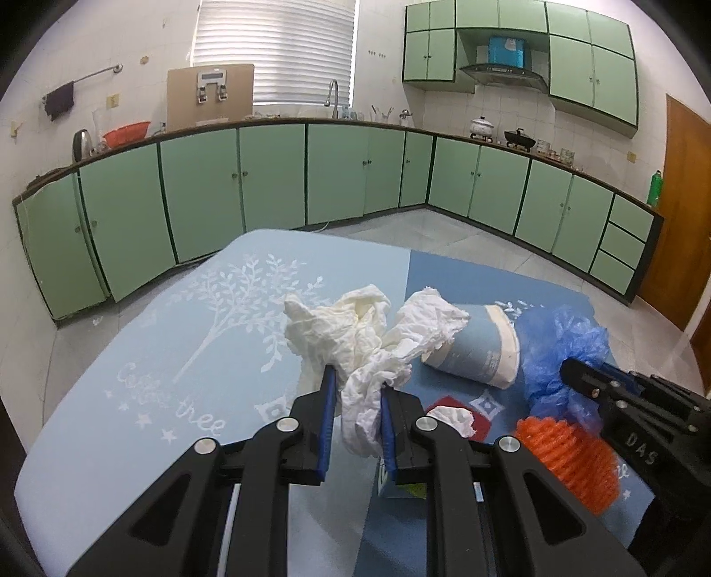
Report the depth value at the surface at column 180, row 100. Tell me briefly.
The camera is 3 feet from the surface at column 180, row 100.
Compute the depth of the surface at column 496, row 252 in camera coordinates. Tell me briefly.
It's about 6 feet away.
how far away is the surface at column 450, row 77 from the camera in this shot
Tell me briefly.
6 feet.
What's the z-distance of the surface at column 574, row 273 from the camera? Tell me briefly.
It's roughly 5 feet from the lens.
The surface at column 505, row 183 — depth? Tell me briefly.
6 feet or so.
Say the depth of the surface at column 448, row 294. Tell me briefly.
Roughly 1 foot.
Judging from the image, how far is the surface at column 180, row 100 from the surface at column 448, row 294? Tell me briefly.
The distance is about 6 feet.
